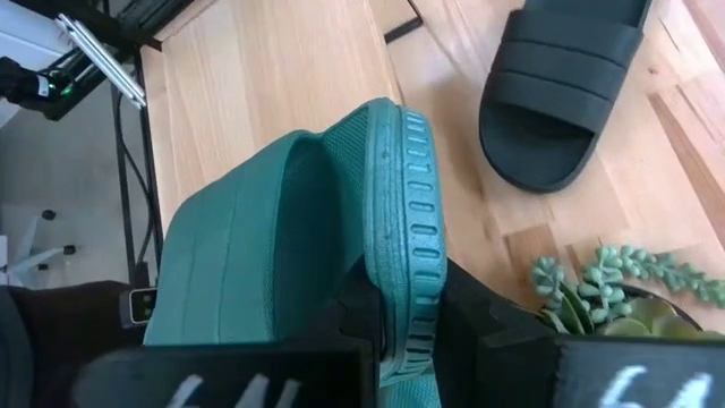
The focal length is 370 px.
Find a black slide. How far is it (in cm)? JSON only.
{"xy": [572, 39], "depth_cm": 25.0}
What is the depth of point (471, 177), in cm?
33.0
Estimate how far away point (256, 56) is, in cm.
26.4
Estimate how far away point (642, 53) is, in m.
0.28
